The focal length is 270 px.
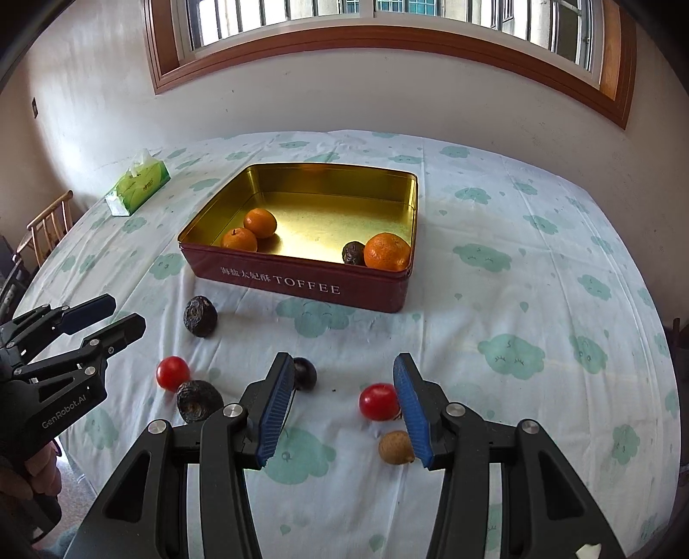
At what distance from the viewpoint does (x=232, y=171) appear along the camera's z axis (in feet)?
1.44

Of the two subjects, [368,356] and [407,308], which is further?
[407,308]

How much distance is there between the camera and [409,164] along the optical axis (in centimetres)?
42.1

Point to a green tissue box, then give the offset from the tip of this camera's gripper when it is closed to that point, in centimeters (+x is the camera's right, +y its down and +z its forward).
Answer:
(138,187), offset (-40.9, -24.5, 25.1)

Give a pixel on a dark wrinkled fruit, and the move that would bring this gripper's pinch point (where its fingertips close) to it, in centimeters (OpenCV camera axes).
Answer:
(353,253), offset (0.8, -7.2, 10.8)

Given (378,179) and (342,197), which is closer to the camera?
(378,179)

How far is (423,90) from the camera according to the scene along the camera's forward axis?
0.50m

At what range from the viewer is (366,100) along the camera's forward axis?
557mm

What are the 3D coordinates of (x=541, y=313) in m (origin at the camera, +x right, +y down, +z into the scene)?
(0.207, 0.022, 0.221)

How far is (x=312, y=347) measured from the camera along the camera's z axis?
8.41 inches

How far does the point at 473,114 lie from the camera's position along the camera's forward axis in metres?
0.50

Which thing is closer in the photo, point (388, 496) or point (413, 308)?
point (388, 496)

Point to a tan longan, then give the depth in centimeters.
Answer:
(396, 447), 14.4 centimeters

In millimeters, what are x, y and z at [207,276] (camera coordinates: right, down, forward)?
(-148, -17, 261)

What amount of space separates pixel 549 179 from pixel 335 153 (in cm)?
48.4

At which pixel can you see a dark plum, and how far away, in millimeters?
(305, 374), 179 millimeters

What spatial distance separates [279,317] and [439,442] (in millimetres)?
190

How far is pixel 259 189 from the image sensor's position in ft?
1.20

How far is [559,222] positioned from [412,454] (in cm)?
42.6

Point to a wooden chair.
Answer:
[48, 228]

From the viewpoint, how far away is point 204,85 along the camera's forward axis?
57.9cm

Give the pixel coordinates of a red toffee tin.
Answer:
(302, 286)

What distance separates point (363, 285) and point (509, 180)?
41.1cm
